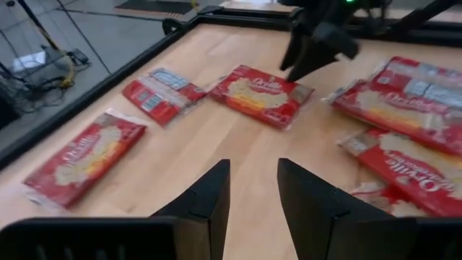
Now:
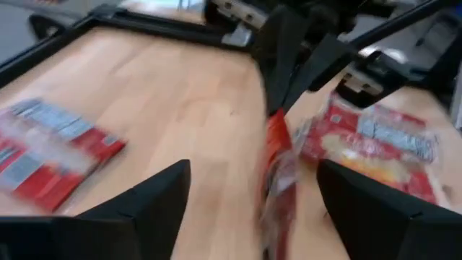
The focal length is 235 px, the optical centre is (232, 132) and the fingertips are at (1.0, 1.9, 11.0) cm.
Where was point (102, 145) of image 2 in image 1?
[193, 92]
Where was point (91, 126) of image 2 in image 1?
[189, 82]
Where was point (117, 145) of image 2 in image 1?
[201, 93]
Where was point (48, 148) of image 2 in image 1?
[165, 93]
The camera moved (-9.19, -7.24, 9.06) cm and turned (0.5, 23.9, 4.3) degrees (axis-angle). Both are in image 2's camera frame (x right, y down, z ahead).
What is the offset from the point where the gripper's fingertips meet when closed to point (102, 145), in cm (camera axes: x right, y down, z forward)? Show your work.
Match in image 1: (193, 92)
Lens distortion: small
With the camera's turn undone = (193, 92) rotated by (-0.5, -23.9, -4.3) degrees = (74, 95)
Disparity in y = 95 - 145 = -50 px
Pixels from centre = 95 - 132 = -37 px
Depth = (focal length × move down - pixels from centre × move ahead) / disparity = (235 × (-7.24) - (-37) × 9.06) / (-50) = (-1701.4 - (-335.22)) / (-50) = -1366.18 / (-50) = 27.3 cm
Right of the camera ≈ -15.4 cm
Down from the camera ≈ 1.5 cm
From the fingertips = (right, down, depth) - fingertips = (-15.4, 1.5, 27.3) - (1.0, 1.9, 11.0) = (-16.4, -0.4, 16.3) cm
Is that point where the fingertips would close? no
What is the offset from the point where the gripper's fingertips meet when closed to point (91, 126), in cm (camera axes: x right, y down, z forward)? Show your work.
Match in image 1: (189, 82)
Lens distortion: small
With the camera's turn undone = (189, 82) rotated by (-0.5, -23.9, -4.3) degrees = (67, 83)
Disparity in y = 83 - 126 = -43 px
Pixels from centre = 83 - 132 = -49 px
Depth = (focal length × move down - pixels from centre × move ahead) / disparity = (235 × (-7.24) - (-49) × 9.06) / (-43) = (-1701.4 - (-443.94)) / (-43) = -1257.46 / (-43) = 29.2 cm
Right of the camera ≈ -17.8 cm
Down from the camera ≈ -0.8 cm
From the fingertips = (right, down, depth) - fingertips = (-17.8, -0.8, 29.2) - (1.0, 1.9, 11.0) = (-18.8, -2.7, 18.2) cm
Is that point where the fingertips would close? no
